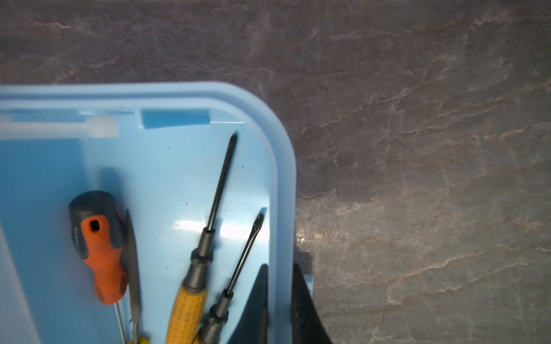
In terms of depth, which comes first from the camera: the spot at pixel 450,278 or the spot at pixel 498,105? spot at pixel 498,105
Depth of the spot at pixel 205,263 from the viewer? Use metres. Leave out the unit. 0.14
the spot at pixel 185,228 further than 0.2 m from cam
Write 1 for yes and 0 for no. 0
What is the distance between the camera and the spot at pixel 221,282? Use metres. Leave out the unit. 0.15
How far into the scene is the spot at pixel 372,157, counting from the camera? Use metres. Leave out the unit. 0.13
